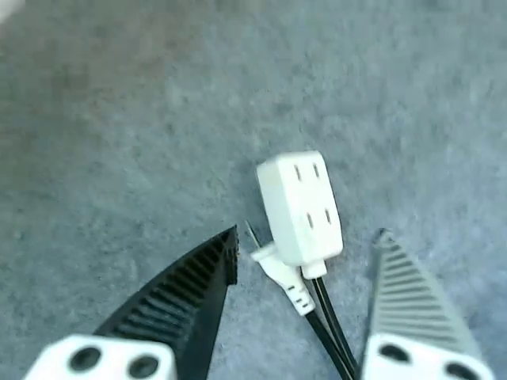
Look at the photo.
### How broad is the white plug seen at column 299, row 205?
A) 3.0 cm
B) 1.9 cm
A

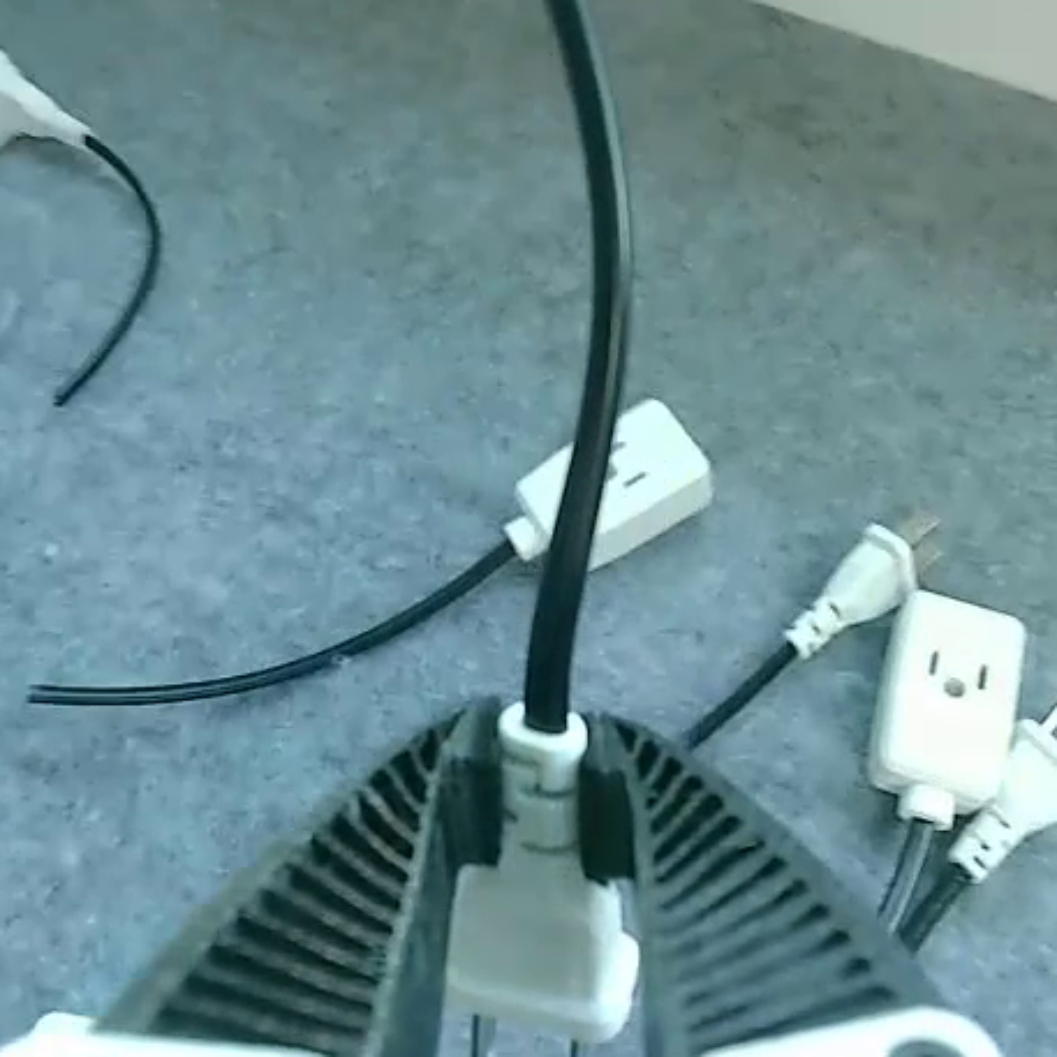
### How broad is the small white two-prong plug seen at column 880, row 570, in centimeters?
1.9 cm

